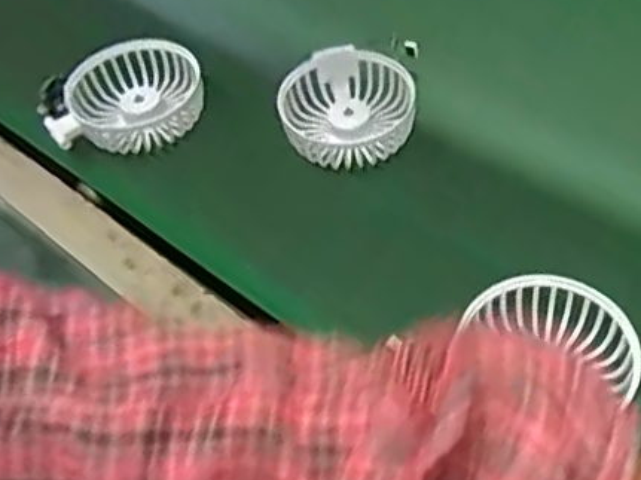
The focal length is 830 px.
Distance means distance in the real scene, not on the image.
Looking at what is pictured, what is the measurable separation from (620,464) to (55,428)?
0.488 feet

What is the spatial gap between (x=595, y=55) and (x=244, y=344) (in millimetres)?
431

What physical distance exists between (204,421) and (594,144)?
0.46 meters

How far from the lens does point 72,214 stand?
53.6cm

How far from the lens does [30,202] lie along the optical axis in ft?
1.85

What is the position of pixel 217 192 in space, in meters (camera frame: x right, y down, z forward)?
(-0.075, -0.037, 0.626)

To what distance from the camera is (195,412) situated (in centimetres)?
23.7

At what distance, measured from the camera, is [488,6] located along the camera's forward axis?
568 millimetres

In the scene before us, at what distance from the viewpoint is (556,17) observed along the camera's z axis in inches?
22.31

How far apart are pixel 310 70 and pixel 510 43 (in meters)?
0.15

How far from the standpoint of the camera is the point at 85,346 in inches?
9.46

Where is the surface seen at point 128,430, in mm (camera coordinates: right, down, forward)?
(-50, 50, 232)

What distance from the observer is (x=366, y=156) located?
0.52 m

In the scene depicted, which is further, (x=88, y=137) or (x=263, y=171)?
(x=263, y=171)

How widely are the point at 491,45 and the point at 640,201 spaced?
0.17 metres

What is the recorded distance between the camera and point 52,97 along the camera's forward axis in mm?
578

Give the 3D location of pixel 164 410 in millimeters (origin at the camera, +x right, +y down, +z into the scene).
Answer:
(-42, 46, 235)

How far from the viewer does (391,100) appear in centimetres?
53.8

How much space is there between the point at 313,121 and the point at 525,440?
0.38 meters
